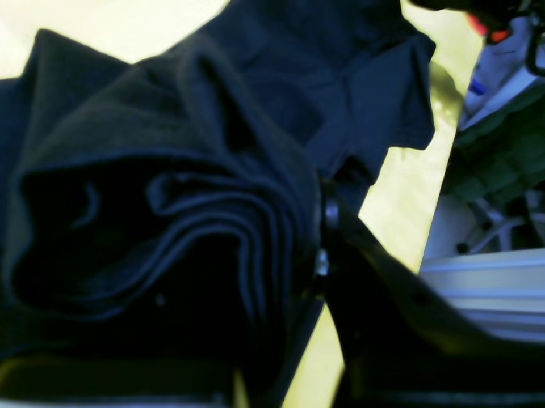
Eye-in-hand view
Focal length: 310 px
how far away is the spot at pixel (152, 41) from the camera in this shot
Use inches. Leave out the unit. 8.0
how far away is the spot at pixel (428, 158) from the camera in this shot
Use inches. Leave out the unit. 14.3
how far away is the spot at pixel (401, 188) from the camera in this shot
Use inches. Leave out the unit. 12.5
